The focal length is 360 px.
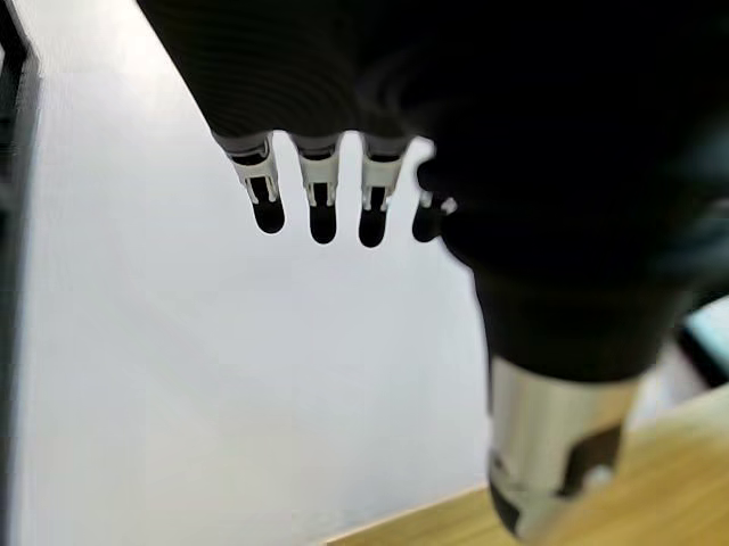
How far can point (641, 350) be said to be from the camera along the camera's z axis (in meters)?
0.065

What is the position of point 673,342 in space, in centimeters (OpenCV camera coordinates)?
(21.5, 3.4, 25.5)

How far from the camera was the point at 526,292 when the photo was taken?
57mm

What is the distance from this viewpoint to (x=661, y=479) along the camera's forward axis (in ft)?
0.498

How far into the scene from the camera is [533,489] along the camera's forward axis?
0.087 m

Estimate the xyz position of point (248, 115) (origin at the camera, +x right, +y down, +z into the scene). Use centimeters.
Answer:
(-2.5, -3.7, 7.2)

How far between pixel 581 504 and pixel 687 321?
0.214m

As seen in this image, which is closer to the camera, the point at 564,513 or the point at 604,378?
the point at 604,378

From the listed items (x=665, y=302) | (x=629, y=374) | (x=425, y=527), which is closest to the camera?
(x=665, y=302)

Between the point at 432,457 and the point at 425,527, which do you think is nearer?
the point at 425,527

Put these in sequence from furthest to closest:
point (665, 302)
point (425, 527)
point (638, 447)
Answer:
point (638, 447) → point (425, 527) → point (665, 302)

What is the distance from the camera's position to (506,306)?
0.202 feet

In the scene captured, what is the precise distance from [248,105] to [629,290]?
0.071 meters

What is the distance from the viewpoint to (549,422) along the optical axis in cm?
7.4

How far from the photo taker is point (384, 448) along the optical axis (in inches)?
6.95

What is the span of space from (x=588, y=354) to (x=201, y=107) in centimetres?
8.9

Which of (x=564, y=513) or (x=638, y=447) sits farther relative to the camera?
(x=638, y=447)

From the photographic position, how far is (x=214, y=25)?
0.053 metres

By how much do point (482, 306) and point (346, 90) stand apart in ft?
0.156

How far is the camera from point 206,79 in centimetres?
6.3

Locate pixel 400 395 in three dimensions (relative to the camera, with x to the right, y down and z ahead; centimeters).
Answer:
(1.5, 5.4, 19.3)

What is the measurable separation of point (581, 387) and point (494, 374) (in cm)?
1.6

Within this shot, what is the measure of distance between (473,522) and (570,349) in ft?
0.326
